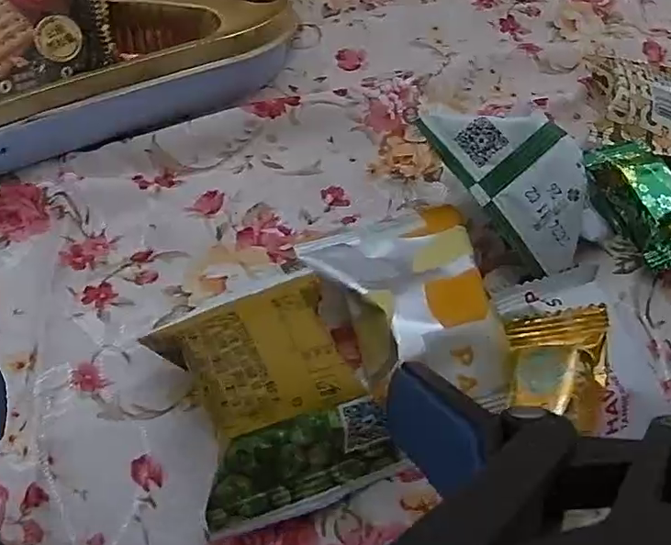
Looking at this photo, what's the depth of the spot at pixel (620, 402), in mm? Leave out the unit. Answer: 159
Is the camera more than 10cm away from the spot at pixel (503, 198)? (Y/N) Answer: Y
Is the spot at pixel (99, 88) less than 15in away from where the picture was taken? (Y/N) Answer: Y
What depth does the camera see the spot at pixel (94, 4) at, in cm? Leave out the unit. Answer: 23.9
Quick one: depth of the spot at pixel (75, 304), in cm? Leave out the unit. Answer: 19.5
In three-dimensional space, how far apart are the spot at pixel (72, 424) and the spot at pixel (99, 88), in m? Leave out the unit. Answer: 0.121
